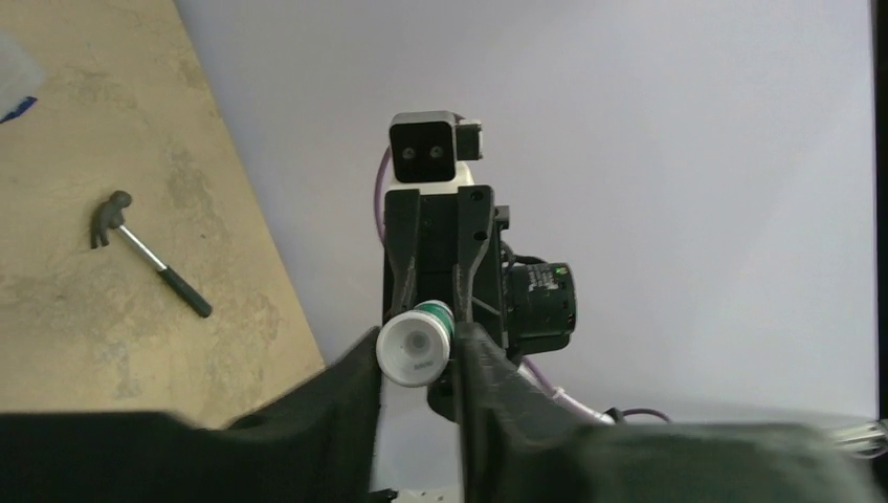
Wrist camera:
To get my fingers lined up with the white cap near (x=415, y=335), which way and how far do I move sideways, in mm? 2 left
How far is it, along the gripper's heading, from the fingertips to the hammer near (x=109, y=212), in mm? Just the number. 235
does the tool need to go right to center on the hammer near (x=109, y=212) No
